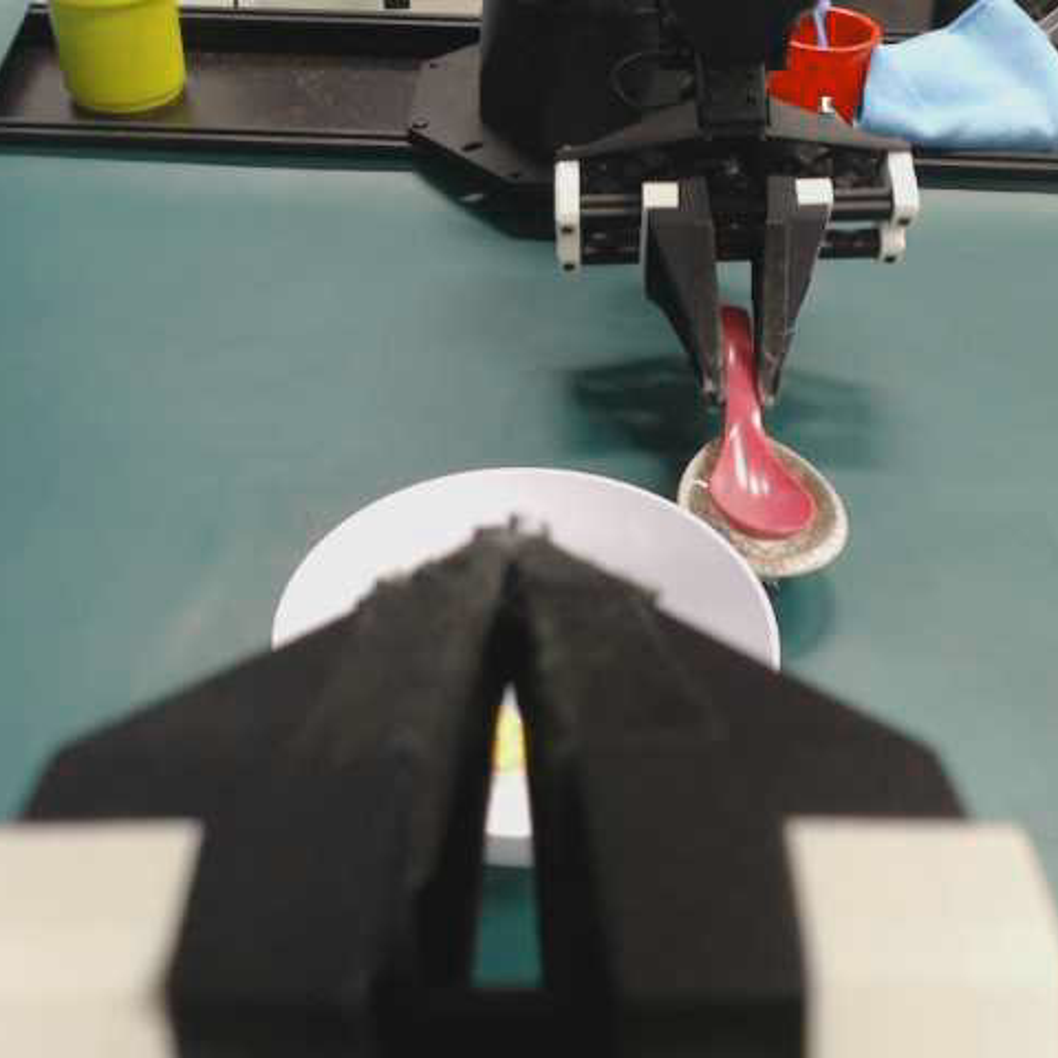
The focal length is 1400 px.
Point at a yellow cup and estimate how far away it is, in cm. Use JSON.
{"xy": [117, 47], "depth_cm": 78.2}
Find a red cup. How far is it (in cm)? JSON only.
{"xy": [836, 56], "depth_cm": 76.9}
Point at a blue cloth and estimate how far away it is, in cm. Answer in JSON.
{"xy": [981, 78], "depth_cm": 82.1}
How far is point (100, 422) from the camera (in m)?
0.592
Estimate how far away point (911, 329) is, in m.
0.655
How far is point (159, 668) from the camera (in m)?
0.486
